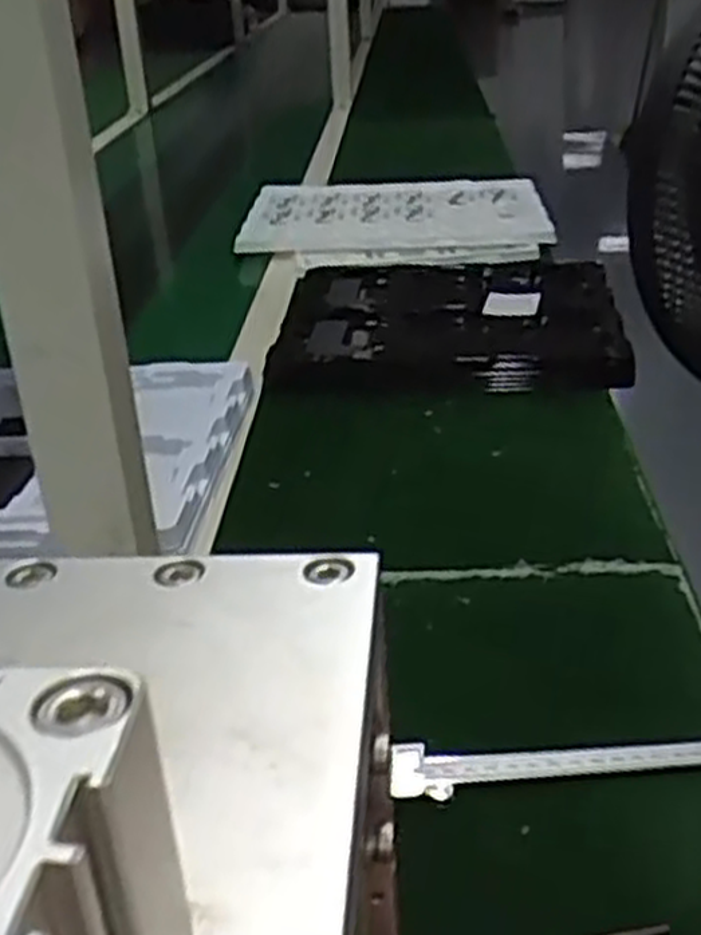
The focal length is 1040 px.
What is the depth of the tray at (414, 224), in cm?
134.6
